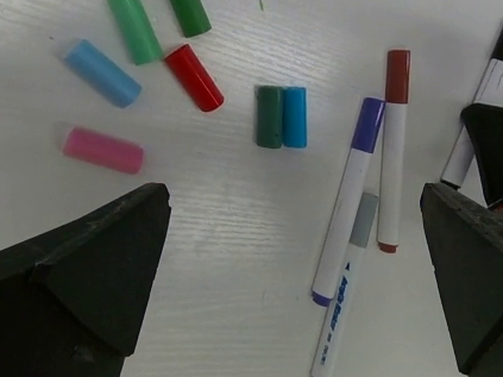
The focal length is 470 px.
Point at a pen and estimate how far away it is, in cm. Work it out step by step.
Position in the image: (371, 113)
Opposite edges: (320, 304), (375, 98)
Apparent size = sqrt((375 - 320)^2 + (304 - 98)^2) = 213 px
Actual size ≈ 12.1 cm
Distance from the camera = focal length * actual size / apparent size = 470 * 12.1 / 213 = 26.7 cm
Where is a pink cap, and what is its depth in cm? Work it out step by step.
Position in the image: (86, 145)
Opposite edges: (100, 164), (108, 136)
Apparent size = sqrt((108 - 100)^2 + (164 - 136)^2) = 29 px
Actual size ≈ 1.3 cm
Distance from the camera = focal length * actual size / apparent size = 470 * 1.3 / 29 = 21.1 cm
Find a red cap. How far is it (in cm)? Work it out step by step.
Position in the image: (192, 74)
Opposite edges: (175, 50), (214, 108)
Apparent size = sqrt((214 - 175)^2 + (108 - 50)^2) = 70 px
Actual size ≈ 3.1 cm
Distance from the camera = focal length * actual size / apparent size = 470 * 3.1 / 70 = 20.8 cm
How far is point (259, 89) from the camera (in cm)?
22.6
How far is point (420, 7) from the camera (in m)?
0.267
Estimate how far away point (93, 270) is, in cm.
10.0
